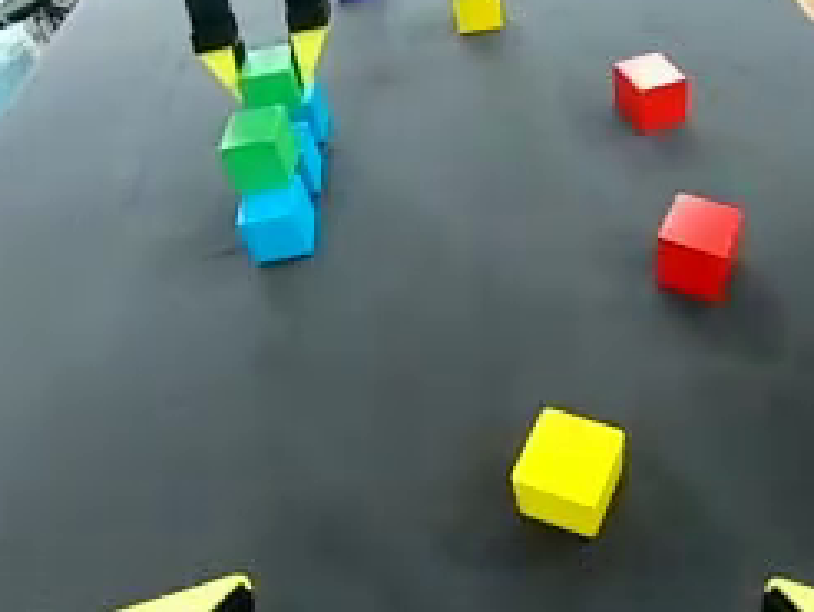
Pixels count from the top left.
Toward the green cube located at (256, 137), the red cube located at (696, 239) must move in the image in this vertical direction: up.
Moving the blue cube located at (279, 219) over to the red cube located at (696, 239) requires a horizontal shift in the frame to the right.
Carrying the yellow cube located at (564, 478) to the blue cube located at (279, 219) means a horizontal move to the left in the frame.
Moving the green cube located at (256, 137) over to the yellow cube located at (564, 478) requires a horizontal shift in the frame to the right.
